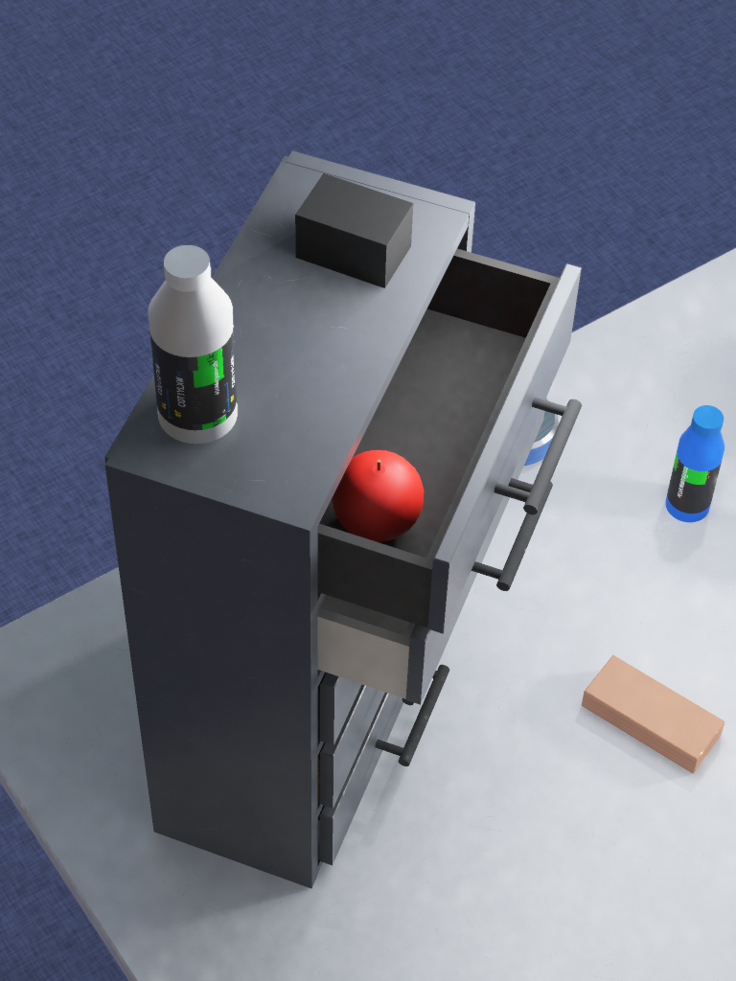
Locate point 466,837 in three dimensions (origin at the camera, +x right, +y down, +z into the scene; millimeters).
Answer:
(89, 316, 1838)

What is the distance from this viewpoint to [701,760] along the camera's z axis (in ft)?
6.189

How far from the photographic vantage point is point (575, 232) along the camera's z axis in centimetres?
358.2

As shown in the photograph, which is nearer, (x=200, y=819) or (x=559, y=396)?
(x=200, y=819)

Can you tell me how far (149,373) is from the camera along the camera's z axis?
3.360 meters

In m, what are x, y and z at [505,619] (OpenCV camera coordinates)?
(0.135, 0.126, 1.986)

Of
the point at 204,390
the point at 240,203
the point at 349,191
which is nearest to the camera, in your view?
the point at 204,390

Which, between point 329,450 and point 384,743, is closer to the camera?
point 329,450

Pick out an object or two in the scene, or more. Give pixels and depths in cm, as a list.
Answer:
- block [354,230]: 149.5 cm

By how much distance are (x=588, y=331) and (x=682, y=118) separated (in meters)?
1.669

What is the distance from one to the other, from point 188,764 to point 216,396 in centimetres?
43.7

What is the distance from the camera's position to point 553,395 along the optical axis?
2165mm

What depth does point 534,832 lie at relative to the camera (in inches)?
72.55

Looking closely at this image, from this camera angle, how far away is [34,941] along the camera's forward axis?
8.972ft

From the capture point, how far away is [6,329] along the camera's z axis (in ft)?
11.201

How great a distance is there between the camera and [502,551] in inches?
80.19

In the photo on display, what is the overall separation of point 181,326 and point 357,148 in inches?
95.38

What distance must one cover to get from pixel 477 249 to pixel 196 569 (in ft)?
7.076
